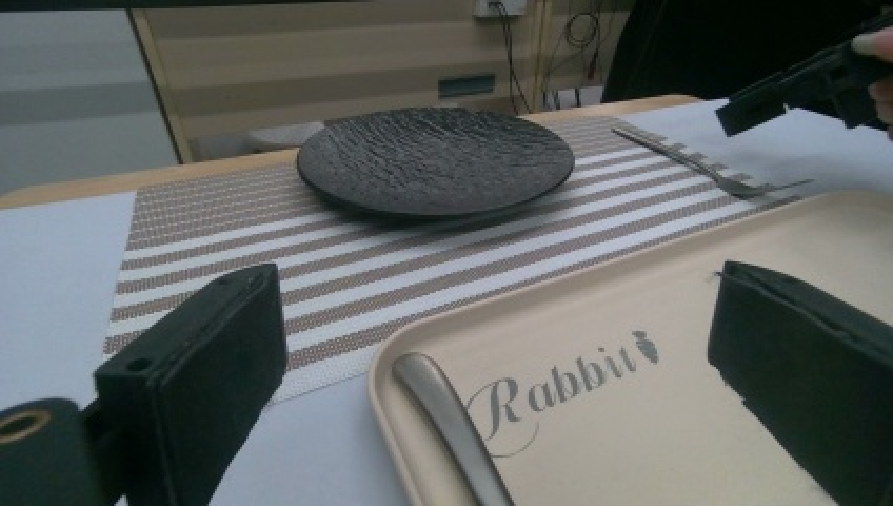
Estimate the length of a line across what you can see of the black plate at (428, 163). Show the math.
Physical span ≈ 20.1 cm
Edge pixels: (298, 162), (573, 162)
Apparent span = 573 − 298 = 275 px
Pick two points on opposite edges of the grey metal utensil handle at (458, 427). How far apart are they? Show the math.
Physical span ≈ 1.3 cm
Edge pixels: (441, 439), (471, 420)
Apparent span = √((471 − 441)² + (439 − 420)²) = 36 px
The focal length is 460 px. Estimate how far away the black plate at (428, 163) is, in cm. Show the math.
Depth = focal length × physical span ÷ apparent span = 460 × 20.1 ÷ 275 = 33.6 cm
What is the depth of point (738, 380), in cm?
8.6
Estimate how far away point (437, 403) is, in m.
0.18
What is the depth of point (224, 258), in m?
0.27
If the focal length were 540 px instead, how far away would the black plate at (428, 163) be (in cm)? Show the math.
Depth = focal length × physical span ÷ apparent span = 540 × 20.1 ÷ 275 = 39.5 cm
